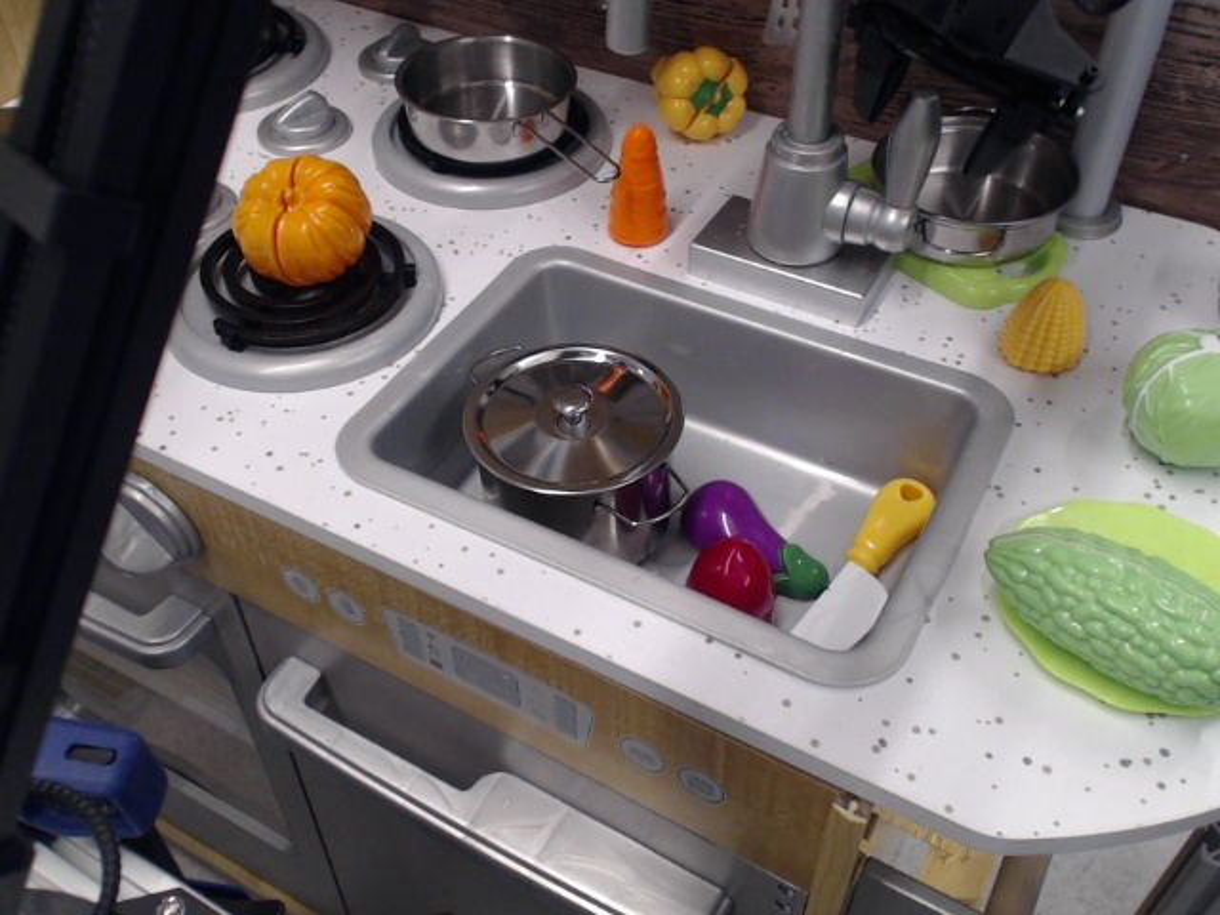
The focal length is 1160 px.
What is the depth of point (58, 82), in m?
0.16
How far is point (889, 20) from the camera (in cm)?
47.0
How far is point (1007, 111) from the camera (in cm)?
46.3
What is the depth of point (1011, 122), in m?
0.47
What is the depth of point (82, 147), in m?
0.15
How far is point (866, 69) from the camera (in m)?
0.49
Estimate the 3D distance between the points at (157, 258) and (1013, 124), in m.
0.39
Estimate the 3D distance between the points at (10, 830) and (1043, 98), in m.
0.43
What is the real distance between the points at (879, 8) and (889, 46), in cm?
1.6
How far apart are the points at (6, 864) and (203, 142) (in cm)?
12.8
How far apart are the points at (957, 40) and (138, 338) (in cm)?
37.4
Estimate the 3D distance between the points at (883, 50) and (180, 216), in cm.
37.5
